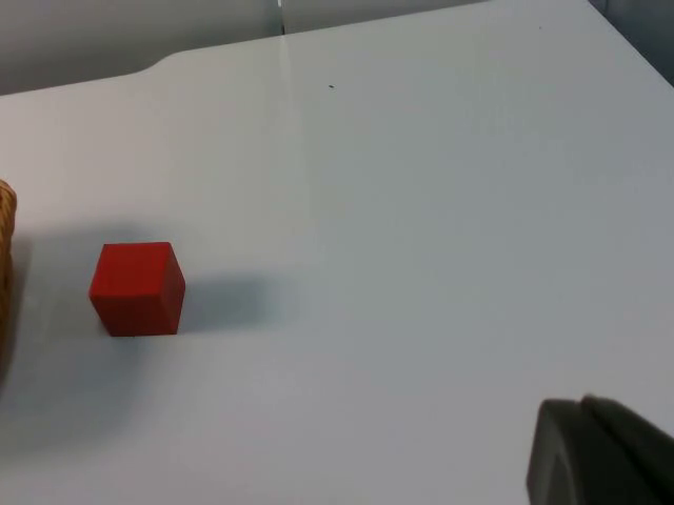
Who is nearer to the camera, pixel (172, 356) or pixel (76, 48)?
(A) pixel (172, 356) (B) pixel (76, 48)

(A) pixel (172, 356)

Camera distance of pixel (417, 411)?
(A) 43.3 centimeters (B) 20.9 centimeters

(A) 43.3 centimeters

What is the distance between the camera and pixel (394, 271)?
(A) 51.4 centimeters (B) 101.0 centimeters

(A) 51.4 centimeters

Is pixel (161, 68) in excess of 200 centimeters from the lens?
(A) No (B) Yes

(A) No

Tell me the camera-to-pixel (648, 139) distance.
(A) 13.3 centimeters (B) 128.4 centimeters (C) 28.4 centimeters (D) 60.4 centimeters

(D) 60.4 centimeters

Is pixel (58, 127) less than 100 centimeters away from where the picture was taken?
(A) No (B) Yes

(B) Yes

